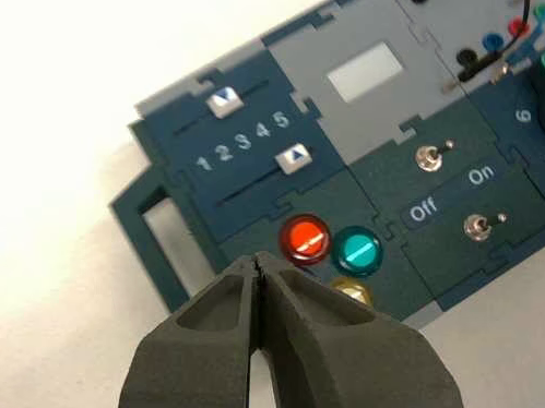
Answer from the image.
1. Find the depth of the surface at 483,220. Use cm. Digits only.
31.7
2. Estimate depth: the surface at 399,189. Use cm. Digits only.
31.8
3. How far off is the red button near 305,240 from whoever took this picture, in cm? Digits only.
29.7
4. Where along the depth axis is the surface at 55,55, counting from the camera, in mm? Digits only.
394
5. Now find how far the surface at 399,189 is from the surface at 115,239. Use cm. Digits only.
22.1
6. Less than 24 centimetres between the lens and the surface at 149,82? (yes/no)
no
